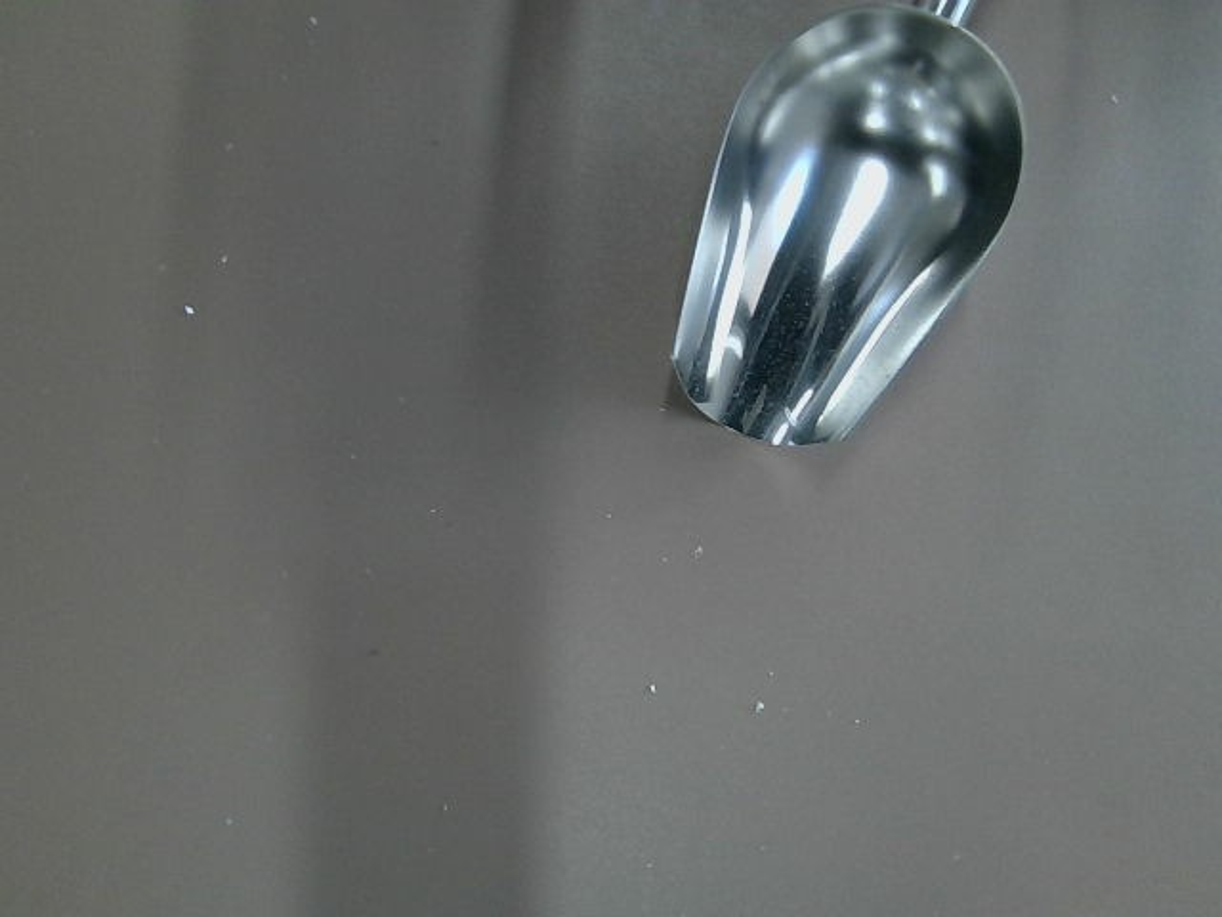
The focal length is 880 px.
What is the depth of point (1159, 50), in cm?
32.2
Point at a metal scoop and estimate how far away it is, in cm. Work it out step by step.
Location: (871, 157)
Edges: (715, 174), (982, 256)
Size in the image = √((982 − 715)² + (256 − 174)²) = 279 px
Real size ≈ 9.3 cm
Distance = focal length × real size / size in the image = 880 × 9.3 / 279 = 29.3 cm
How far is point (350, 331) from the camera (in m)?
0.330
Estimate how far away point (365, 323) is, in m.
0.330
